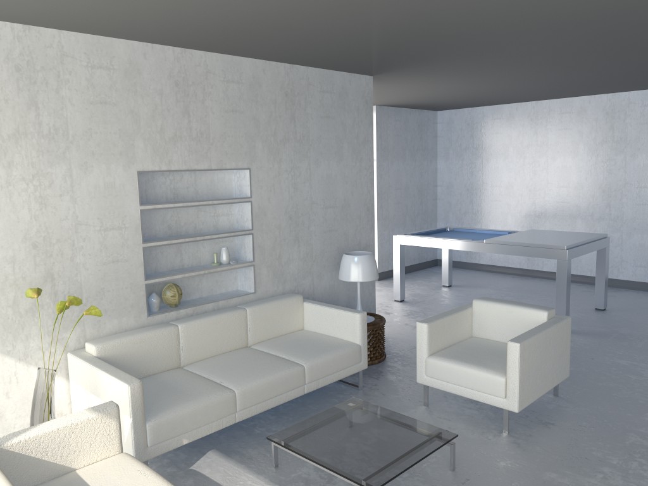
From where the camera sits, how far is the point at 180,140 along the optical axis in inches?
153

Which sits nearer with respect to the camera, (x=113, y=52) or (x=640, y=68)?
(x=113, y=52)

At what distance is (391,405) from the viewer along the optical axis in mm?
3924

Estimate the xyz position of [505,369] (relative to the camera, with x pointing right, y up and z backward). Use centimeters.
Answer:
(114, -80, -352)

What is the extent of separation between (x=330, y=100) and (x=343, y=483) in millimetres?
3161

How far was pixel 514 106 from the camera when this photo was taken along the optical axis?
8.05m

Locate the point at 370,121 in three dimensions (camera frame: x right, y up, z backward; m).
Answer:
(0.44, 1.14, -5.30)

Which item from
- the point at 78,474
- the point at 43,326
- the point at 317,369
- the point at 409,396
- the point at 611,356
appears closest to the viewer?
the point at 78,474

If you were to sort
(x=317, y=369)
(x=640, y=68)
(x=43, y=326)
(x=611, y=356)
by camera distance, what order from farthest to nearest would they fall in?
(x=640, y=68) → (x=611, y=356) → (x=317, y=369) → (x=43, y=326)

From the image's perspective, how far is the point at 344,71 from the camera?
4.99 meters

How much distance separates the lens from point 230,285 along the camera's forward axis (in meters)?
4.55

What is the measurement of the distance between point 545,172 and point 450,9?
5.36 meters

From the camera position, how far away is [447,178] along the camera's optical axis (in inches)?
353

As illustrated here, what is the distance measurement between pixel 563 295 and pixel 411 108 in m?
4.03

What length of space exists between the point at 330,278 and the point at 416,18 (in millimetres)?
2498

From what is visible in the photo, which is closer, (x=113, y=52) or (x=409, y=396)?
(x=113, y=52)

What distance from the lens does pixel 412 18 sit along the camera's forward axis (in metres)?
3.21

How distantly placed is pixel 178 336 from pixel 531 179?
5.99m

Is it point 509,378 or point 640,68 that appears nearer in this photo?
point 509,378

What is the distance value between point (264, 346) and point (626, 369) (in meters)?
2.89

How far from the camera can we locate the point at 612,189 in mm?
7254

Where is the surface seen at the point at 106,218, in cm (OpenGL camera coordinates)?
(-138, 15, -356)

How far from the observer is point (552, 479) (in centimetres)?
296
